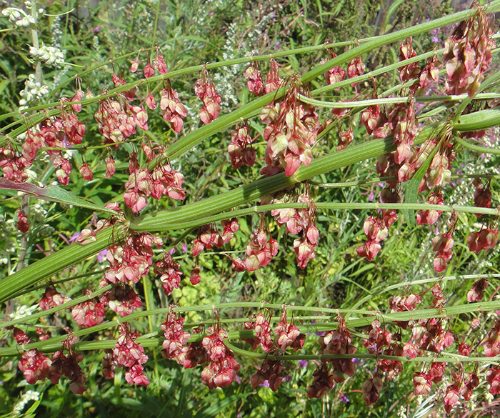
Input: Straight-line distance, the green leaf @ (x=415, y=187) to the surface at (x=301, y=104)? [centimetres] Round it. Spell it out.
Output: six centimetres
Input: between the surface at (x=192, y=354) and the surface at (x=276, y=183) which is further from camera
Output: the surface at (x=192, y=354)
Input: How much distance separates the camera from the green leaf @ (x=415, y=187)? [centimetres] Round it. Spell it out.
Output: twenty-seven centimetres
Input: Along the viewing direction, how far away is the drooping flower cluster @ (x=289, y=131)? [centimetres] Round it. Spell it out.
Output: twenty-five centimetres
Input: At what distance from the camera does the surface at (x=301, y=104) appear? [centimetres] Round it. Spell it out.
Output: twenty-six centimetres
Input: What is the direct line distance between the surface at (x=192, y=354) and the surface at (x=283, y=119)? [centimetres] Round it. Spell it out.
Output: fourteen centimetres
